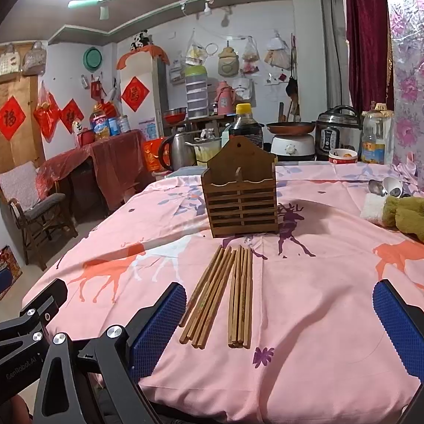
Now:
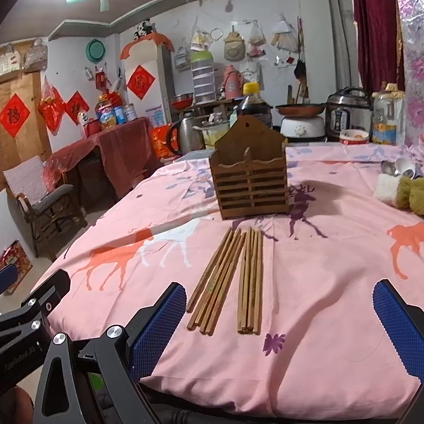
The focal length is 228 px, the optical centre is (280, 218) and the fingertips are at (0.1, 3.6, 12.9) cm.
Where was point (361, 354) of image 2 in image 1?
[348, 366]
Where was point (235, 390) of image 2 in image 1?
[226, 400]
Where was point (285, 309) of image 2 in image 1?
[273, 325]
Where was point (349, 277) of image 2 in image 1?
[336, 294]
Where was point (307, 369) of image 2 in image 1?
[295, 381]
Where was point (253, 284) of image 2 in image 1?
[243, 300]
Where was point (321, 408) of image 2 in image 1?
[309, 417]
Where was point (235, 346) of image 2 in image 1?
[226, 359]
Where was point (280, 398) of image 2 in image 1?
[270, 408]
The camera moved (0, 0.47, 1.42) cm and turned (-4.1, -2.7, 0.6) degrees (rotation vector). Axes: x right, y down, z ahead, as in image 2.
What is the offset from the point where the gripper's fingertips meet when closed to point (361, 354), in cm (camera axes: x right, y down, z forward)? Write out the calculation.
Match in image 1: (348, 366)
Lens distortion: too large to triangulate
Estimated depth: about 20.0 cm
Right of the camera: about 8.7 cm
Down from the camera: about 14.4 cm
Offset = (right, down, depth) - fingertips = (8.7, 14.4, 20.0) - (0.1, 3.6, 12.9) = (8.6, 10.8, 7.1) cm
Would closing now pinch that exact spot? no
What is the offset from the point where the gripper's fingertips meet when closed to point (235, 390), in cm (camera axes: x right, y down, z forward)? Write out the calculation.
Match in image 1: (226, 400)
Lens distortion: too large to triangulate
Estimated depth: about 17.4 cm
Right of the camera: about -4.4 cm
Down from the camera: about 16.9 cm
Offset = (right, down, depth) - fingertips = (-4.4, 16.9, 17.4) - (0.1, 3.6, 12.9) = (-4.5, 13.3, 4.5) cm
Would closing now pinch that exact spot? no
